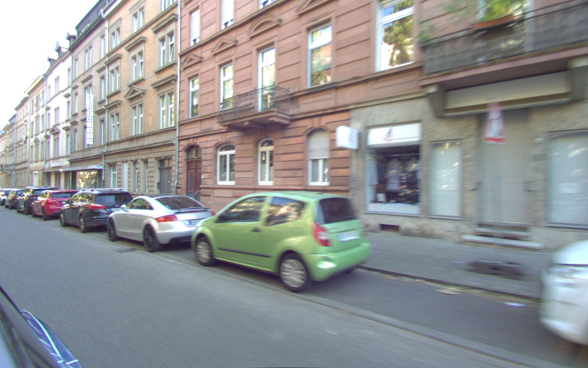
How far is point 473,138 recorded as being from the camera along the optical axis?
7629 mm

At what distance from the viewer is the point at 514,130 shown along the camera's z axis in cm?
733

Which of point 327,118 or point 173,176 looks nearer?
point 327,118

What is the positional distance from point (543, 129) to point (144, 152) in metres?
19.6

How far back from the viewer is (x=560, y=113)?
6538 millimetres

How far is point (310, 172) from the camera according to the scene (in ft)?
37.3

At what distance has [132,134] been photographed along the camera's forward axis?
2151 cm

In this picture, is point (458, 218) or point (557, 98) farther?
point (458, 218)

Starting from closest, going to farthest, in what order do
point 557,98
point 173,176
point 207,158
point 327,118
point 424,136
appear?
1. point 557,98
2. point 424,136
3. point 327,118
4. point 207,158
5. point 173,176

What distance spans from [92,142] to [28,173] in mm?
28952

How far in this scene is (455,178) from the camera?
317 inches

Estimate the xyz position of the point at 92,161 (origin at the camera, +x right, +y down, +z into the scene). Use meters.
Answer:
(-17.02, -1.82, 26.41)

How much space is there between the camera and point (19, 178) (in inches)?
1957

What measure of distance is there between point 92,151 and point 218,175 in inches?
705

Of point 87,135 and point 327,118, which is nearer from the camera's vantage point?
point 327,118

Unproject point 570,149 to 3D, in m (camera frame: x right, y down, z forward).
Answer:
(6.04, -0.70, 6.58)

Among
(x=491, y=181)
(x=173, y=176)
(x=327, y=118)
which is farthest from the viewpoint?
(x=173, y=176)

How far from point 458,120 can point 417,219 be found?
2.70m

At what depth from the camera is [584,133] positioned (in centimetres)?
647

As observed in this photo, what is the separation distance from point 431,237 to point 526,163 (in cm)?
273

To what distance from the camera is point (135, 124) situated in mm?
21679

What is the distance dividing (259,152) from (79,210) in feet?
22.8

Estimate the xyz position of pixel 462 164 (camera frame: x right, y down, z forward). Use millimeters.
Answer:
(4469, -462, 7903)
